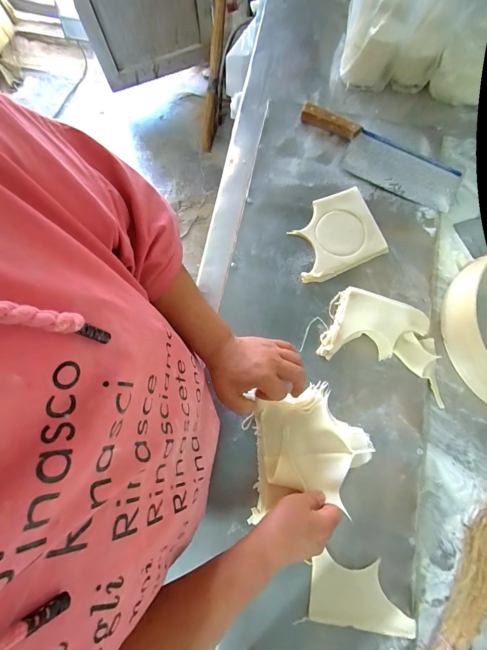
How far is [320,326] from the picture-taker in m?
0.495

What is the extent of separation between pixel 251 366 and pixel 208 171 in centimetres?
128.1

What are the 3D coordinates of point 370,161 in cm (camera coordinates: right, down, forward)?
(23.1, -29.8, 55.3)

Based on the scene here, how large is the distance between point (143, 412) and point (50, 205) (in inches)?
5.83

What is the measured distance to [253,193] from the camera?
549 mm

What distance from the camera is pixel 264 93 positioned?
23.85 inches

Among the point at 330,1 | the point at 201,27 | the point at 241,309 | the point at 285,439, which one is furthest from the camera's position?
the point at 201,27

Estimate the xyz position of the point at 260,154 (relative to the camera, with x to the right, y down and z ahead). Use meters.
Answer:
(0.032, -0.321, 0.569)

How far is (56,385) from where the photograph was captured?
16.3cm

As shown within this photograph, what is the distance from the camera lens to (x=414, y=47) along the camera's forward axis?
1.803ft

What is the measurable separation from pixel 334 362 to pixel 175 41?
5.020 ft

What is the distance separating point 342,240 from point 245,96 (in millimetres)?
379

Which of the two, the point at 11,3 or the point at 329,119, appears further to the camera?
the point at 11,3

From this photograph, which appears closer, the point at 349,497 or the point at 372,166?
the point at 349,497

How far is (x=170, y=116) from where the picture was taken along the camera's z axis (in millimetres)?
1488

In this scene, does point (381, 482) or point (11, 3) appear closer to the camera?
point (381, 482)

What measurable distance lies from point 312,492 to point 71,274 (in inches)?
14.77

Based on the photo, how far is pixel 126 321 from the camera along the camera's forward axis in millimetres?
204

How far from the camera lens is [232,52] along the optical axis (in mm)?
810

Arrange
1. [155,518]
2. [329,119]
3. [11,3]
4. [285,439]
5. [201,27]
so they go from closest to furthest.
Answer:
[155,518] → [285,439] → [329,119] → [201,27] → [11,3]

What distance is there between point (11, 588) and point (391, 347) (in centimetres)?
47.7

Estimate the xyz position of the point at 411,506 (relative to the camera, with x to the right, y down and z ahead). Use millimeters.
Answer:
(241, 259, 434)

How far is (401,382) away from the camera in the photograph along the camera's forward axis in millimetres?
478
